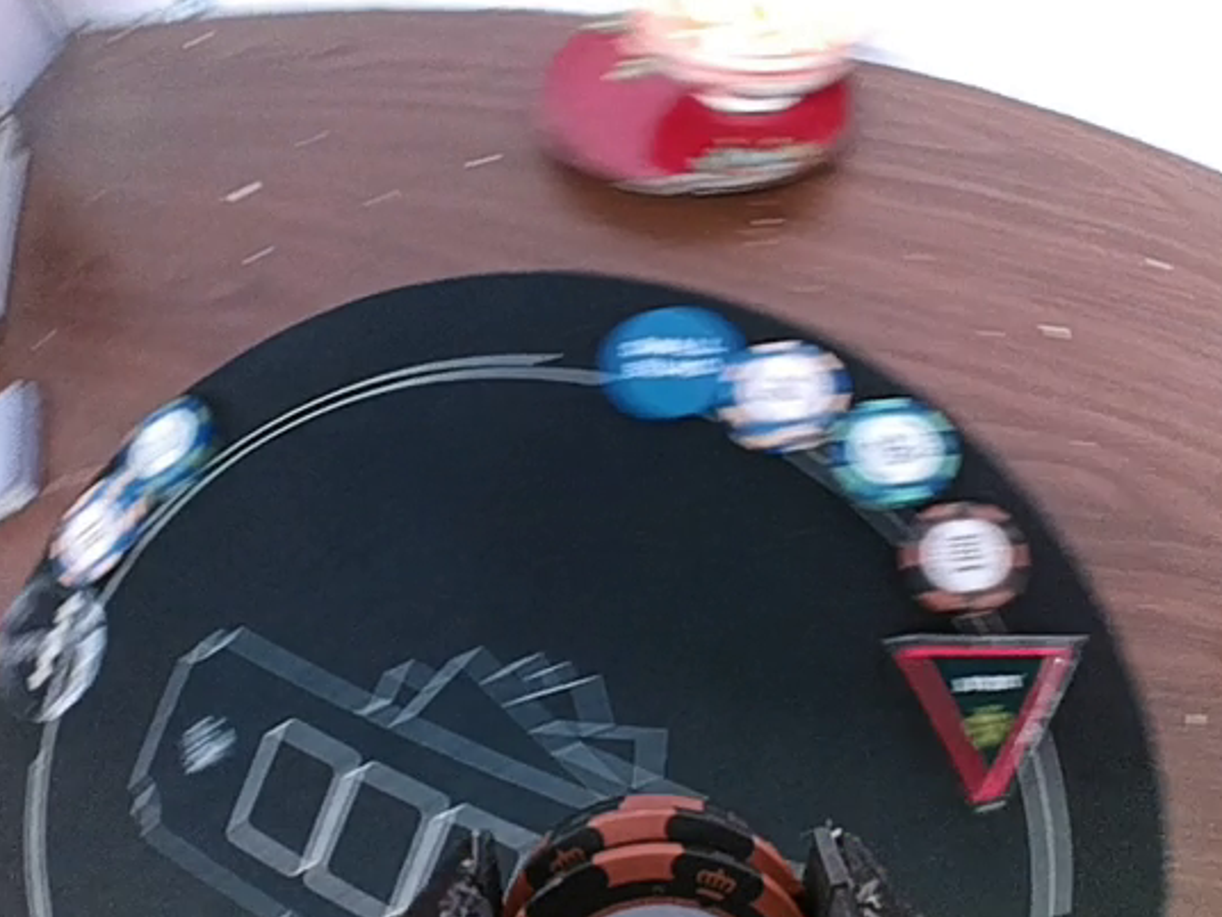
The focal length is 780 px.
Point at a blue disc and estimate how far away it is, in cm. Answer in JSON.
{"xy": [664, 359], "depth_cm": 29.6}
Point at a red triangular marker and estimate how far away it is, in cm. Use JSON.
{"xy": [988, 690], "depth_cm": 23.9}
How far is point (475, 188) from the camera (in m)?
0.35
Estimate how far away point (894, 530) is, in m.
0.27
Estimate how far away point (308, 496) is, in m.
0.28
